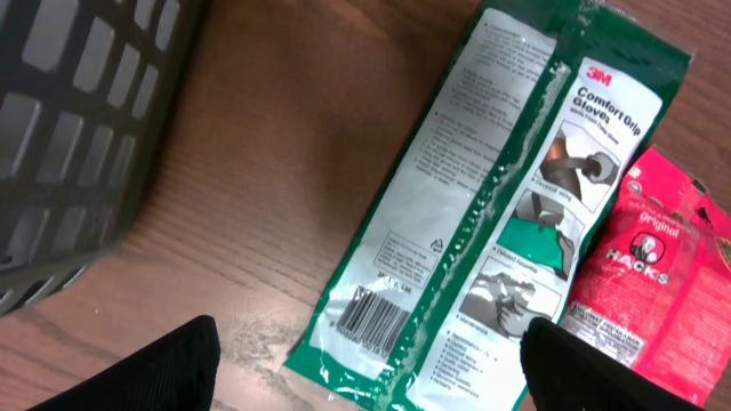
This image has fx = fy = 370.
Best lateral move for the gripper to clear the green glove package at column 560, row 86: left.
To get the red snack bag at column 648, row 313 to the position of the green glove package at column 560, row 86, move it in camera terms 4 centimeters left, 14 centimeters up and 2 centimeters forward.
